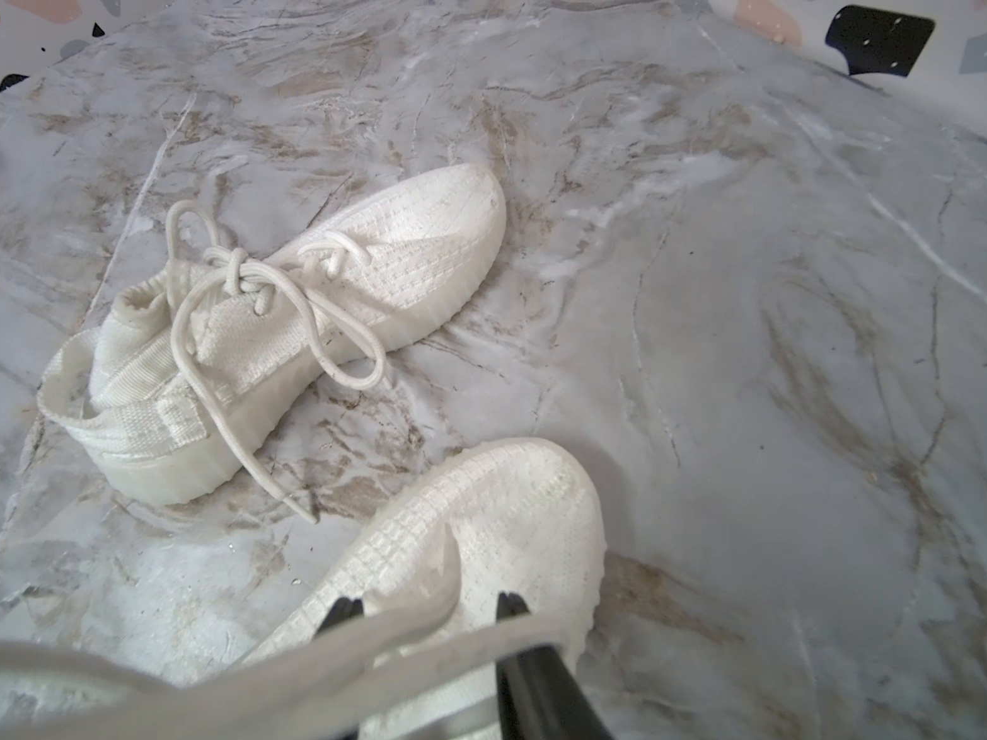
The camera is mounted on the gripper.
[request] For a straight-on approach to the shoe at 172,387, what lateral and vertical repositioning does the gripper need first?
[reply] left by 10.4 cm, up by 0.9 cm
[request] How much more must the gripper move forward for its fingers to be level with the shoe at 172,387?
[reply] 8.5 cm
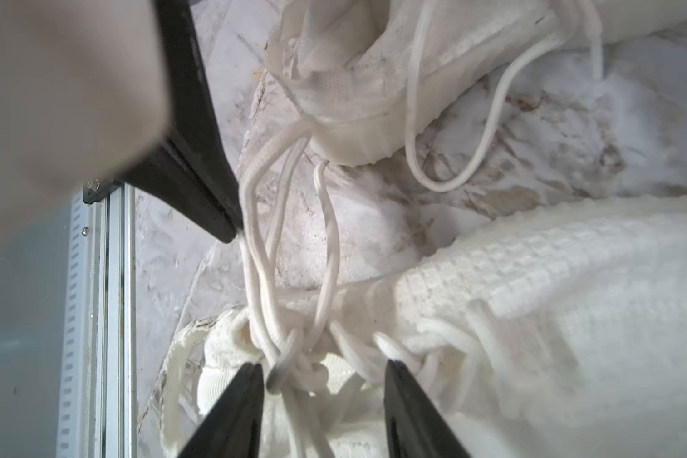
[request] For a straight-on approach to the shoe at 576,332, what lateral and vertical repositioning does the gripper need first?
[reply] right by 8.3 cm, up by 0.7 cm
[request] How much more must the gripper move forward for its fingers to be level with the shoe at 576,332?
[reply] 1.0 cm
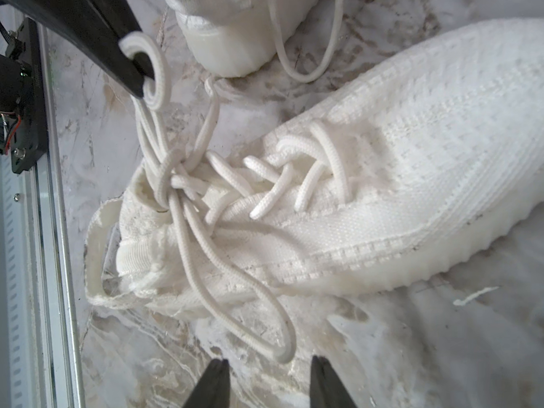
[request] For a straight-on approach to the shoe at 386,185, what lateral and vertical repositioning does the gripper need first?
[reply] right by 4.5 cm, up by 4.7 cm
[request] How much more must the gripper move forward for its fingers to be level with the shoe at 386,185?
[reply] 4.1 cm
